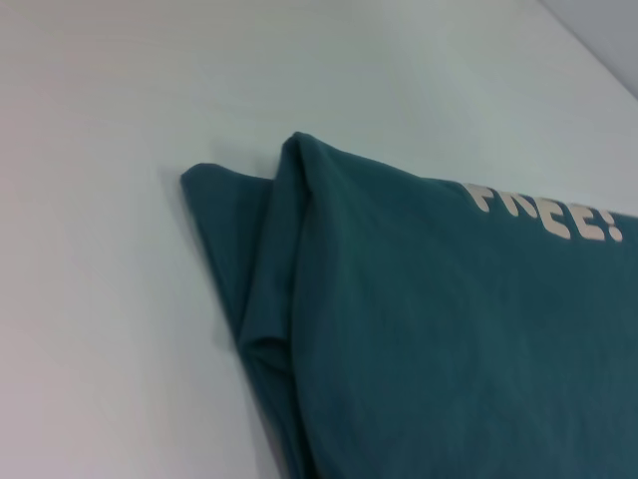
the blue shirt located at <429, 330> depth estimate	331 millimeters.
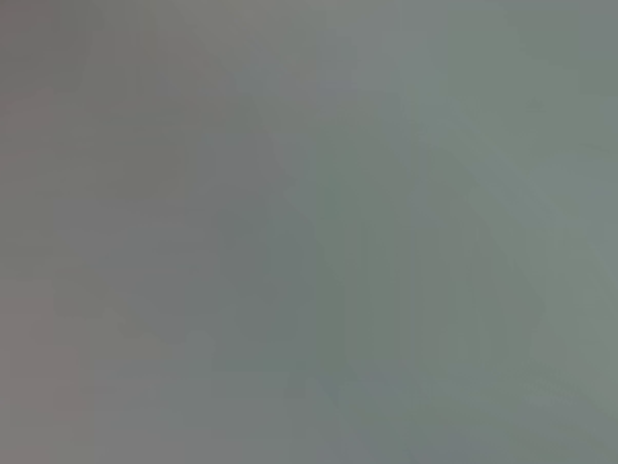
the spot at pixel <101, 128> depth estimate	562 millimeters.
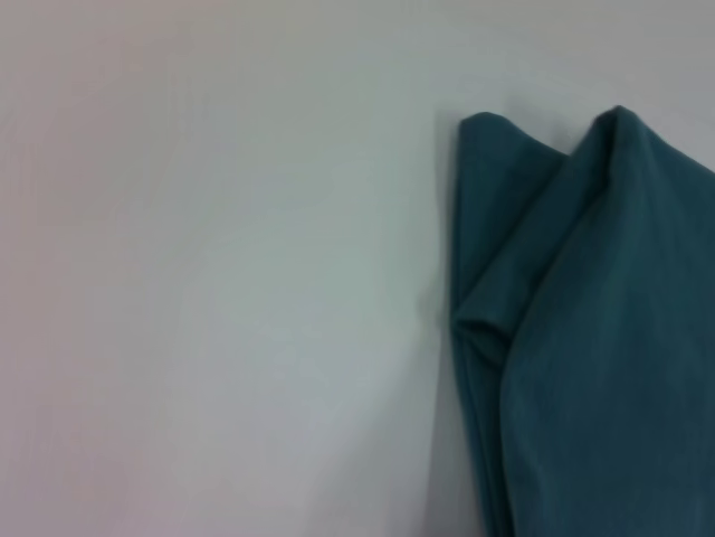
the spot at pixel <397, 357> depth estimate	252 millimeters.
